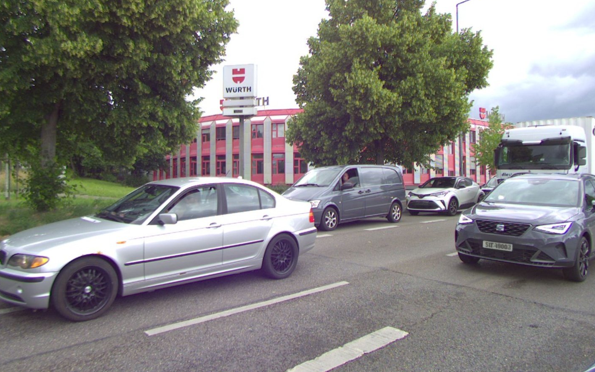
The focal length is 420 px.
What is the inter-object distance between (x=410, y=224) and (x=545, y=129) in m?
7.22

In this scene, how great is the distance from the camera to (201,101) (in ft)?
42.3

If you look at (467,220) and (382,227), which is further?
(382,227)

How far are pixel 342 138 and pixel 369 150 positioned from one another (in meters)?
2.64

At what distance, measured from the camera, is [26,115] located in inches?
418

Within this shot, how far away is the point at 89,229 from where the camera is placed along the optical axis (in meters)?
4.45

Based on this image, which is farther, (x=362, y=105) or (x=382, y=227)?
(x=362, y=105)

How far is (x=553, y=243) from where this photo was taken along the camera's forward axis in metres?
6.13

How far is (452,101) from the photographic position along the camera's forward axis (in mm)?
18478

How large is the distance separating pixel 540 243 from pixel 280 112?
115ft

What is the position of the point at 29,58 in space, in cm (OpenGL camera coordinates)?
(-623, 286, -908)

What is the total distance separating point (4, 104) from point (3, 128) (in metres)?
1.32

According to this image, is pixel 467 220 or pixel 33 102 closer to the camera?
pixel 467 220

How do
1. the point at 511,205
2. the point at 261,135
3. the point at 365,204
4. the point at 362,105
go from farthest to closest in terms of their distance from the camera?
the point at 261,135 > the point at 362,105 > the point at 365,204 > the point at 511,205

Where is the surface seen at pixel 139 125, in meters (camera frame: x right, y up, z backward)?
(-4.52, 1.65, -11.51)

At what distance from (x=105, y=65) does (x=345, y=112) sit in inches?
455

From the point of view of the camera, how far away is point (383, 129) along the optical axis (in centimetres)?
1767

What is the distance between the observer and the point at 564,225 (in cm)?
630

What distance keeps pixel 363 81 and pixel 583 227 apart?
433 inches

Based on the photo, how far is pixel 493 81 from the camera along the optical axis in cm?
1991

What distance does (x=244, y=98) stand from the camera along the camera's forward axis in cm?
2651

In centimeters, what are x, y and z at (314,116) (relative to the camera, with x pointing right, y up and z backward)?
(76, 308, -1918)

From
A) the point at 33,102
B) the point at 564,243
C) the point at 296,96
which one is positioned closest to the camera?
the point at 564,243
